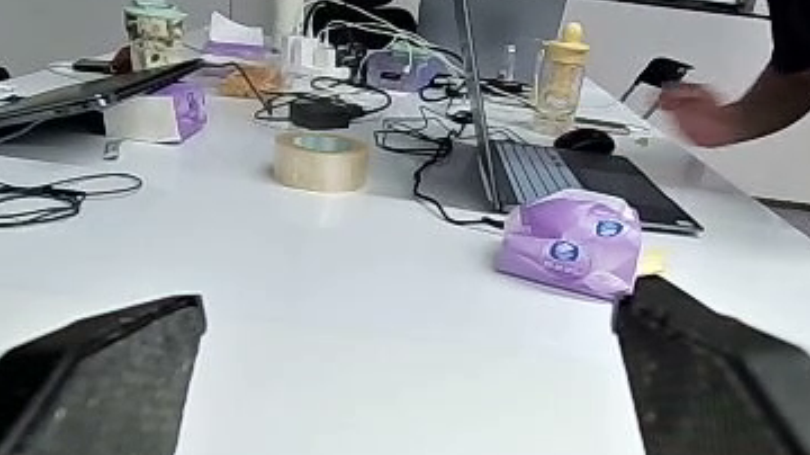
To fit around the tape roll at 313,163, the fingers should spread 10.0 centimeters.
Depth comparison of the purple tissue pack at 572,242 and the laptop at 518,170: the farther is the laptop.
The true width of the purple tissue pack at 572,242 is 11.6 centimeters.
